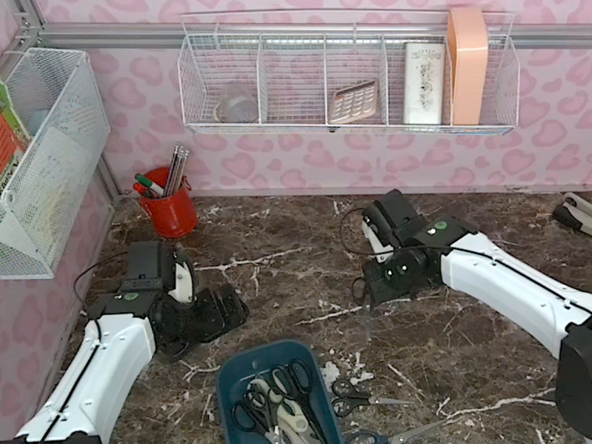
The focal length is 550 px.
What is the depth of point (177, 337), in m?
0.749
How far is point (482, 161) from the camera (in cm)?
122.2
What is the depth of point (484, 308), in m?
1.043
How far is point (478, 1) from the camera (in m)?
0.953
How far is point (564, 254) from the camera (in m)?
1.120
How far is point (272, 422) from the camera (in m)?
0.875
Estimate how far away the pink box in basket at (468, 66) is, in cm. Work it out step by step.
Real size ≈ 18.7 cm
Endpoints: (468, 6), (468, 127)
Apparent size = 127 - 6 = 121 px
Distance = focal length · real size / apparent size = 550 · 18.7 / 121 = 85.0 cm
